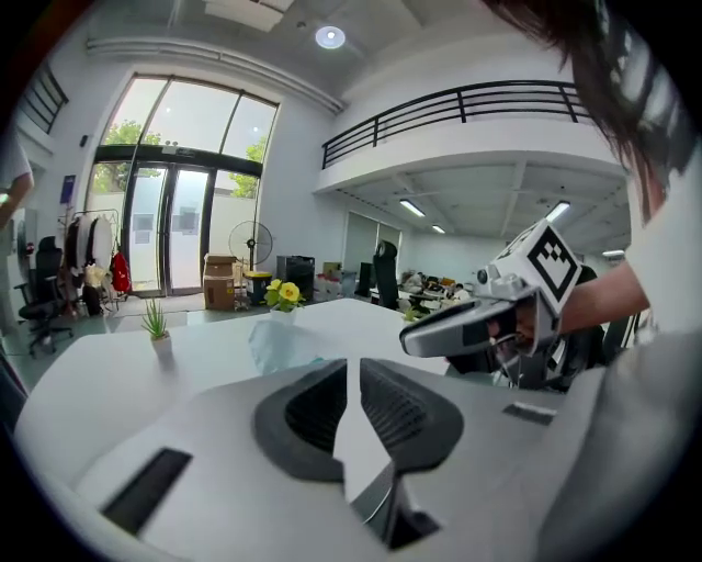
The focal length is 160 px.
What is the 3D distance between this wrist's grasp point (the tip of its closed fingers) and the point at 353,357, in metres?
0.316

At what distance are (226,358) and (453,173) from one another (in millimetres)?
3508

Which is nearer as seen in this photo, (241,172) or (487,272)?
(487,272)

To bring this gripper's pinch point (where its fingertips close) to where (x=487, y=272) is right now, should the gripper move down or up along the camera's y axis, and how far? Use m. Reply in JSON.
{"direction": "up", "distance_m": 0.060}

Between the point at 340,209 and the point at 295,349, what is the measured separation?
13.749 feet

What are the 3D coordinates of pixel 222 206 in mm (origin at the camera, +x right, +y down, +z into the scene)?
(-2468, -1363, 2528)

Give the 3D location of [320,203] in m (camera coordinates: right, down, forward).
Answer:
(-0.714, -1.745, 3.626)

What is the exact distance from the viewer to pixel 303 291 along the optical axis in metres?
3.071

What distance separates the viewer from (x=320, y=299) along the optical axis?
3.443 metres

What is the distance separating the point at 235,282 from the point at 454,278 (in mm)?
6502

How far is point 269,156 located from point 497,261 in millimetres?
3845

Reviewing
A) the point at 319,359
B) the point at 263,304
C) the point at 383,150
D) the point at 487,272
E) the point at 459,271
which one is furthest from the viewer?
the point at 459,271

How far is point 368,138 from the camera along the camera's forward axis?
8.413ft

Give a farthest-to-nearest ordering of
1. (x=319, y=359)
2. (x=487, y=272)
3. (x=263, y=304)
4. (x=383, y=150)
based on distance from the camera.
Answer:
(x=263, y=304)
(x=383, y=150)
(x=319, y=359)
(x=487, y=272)

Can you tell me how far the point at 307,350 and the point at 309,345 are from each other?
0.202 feet

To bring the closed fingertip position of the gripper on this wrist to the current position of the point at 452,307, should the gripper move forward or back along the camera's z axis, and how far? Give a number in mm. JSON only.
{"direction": "forward", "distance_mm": 69}

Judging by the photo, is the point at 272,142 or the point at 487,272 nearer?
the point at 487,272

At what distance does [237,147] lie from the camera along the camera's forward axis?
7.659 feet

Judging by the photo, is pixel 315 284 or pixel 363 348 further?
pixel 315 284

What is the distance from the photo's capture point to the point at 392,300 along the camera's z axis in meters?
1.429

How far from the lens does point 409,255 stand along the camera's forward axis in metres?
6.331

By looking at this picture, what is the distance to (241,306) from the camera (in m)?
2.366

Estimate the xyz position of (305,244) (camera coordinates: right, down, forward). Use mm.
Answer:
(-1025, -758, 3563)

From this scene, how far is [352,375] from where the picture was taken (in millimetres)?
323

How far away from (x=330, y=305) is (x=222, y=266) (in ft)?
8.846

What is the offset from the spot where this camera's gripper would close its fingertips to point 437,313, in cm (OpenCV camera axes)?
(9.5, -1.1, 7.2)

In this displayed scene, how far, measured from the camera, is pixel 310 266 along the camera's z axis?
10.004 ft
